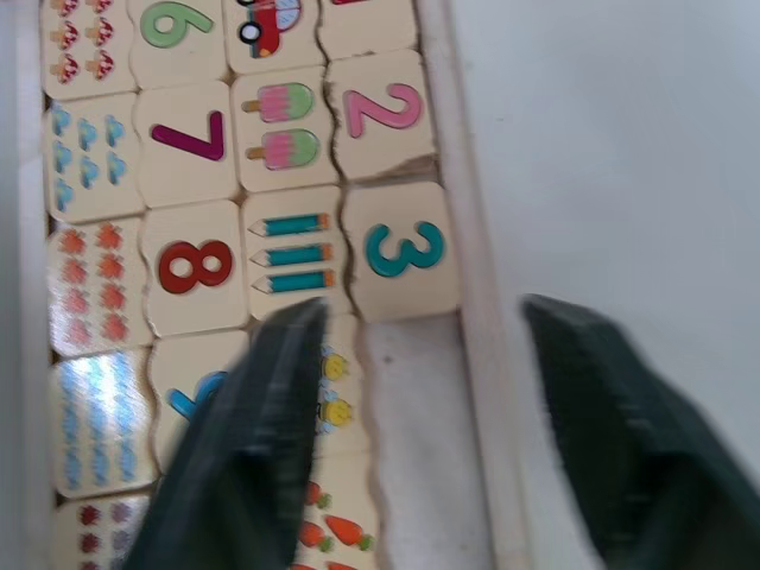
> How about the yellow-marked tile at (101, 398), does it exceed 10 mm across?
Yes
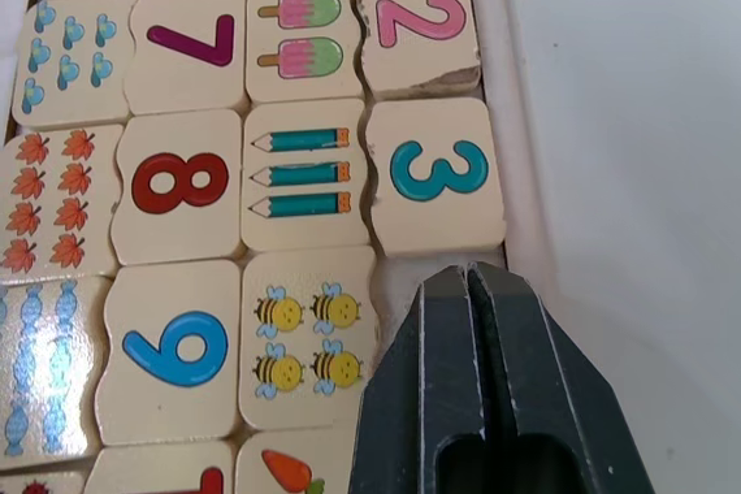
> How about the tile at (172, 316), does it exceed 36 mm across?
No
